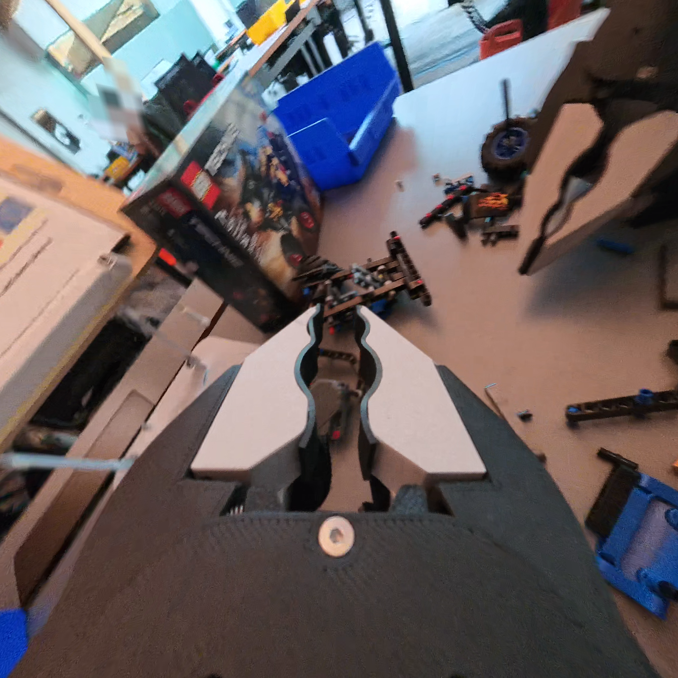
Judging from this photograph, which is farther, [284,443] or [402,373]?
[402,373]

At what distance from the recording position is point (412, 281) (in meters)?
0.254

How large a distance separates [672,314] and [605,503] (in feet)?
0.421

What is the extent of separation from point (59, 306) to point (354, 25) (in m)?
4.284

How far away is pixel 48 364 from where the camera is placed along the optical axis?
215 mm

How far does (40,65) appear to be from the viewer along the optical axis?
183.30 inches

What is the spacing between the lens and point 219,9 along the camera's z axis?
4528 millimetres

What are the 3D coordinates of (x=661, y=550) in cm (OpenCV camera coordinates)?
(15.2, 10.0, 13.4)

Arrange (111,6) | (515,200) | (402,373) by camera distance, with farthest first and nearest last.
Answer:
(111,6) > (515,200) > (402,373)

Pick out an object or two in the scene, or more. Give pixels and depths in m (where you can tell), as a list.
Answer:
- blue bin (337, 121)
- printed toy box (235, 205): 0.275 m
- grey table (477, 330): 0.238 m
- wheel (506, 147): 0.285 m
- black beam-frame assembly (388, 273): 0.284 m

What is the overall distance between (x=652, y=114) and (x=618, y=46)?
4.2cm

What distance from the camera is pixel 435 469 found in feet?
0.208

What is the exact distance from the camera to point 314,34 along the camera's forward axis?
2.324 m

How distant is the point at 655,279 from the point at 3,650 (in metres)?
0.652

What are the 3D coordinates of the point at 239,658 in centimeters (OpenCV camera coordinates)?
(-1.3, 4.2, 3.8)

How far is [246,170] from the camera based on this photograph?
0.303 metres

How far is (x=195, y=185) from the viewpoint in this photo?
0.235 meters

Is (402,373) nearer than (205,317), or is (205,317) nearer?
(402,373)
